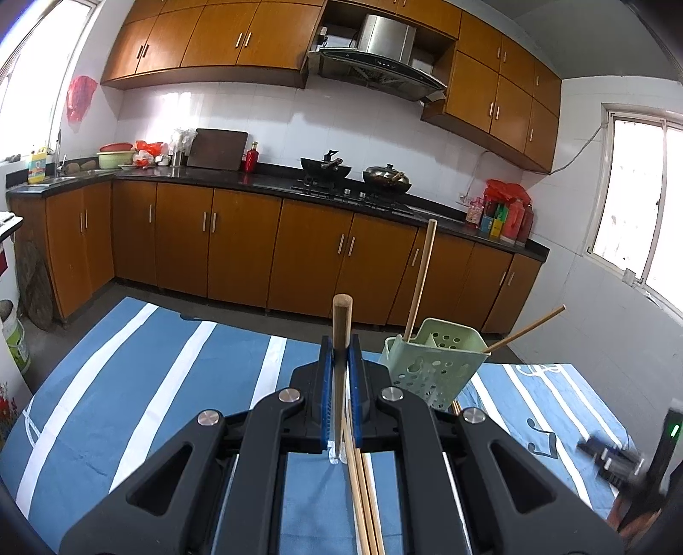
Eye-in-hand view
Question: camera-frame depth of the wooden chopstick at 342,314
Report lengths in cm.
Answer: Maybe 10.7 cm.

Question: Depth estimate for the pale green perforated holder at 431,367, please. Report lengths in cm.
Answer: Looks like 29.6 cm.

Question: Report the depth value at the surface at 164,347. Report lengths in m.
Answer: Estimated at 0.338 m.

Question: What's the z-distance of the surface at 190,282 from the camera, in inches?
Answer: It's roughly 55.4 in from the lens.

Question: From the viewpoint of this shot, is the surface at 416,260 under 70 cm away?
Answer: No

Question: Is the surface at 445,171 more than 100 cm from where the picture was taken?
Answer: Yes

